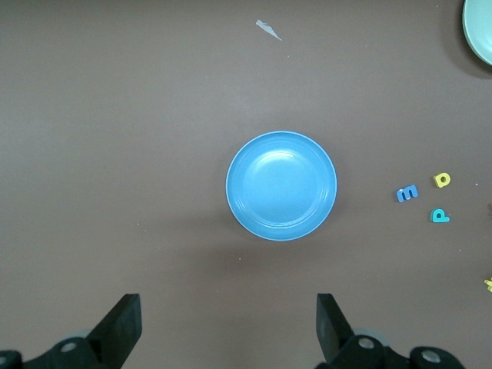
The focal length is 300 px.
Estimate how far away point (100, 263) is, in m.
0.58
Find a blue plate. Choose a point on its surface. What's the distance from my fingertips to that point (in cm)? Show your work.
Where the fingertips would meet: pixel (229, 300), depth ≈ 16.4 cm
Blue plate: pixel (280, 184), depth ≈ 54.8 cm
Ahead = object depth − fingertip depth = 54.8 − 16.4 = 38.4 cm
Right of the fingertips ≈ 7.0 cm
Down from the fingertips ≈ -6.9 cm
Distance = √(ahead² + right² + down²) = √(38.4² + 7.0² + (-6.9)²) = 39.6 cm
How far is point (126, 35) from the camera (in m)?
0.53
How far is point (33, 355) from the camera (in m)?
0.60
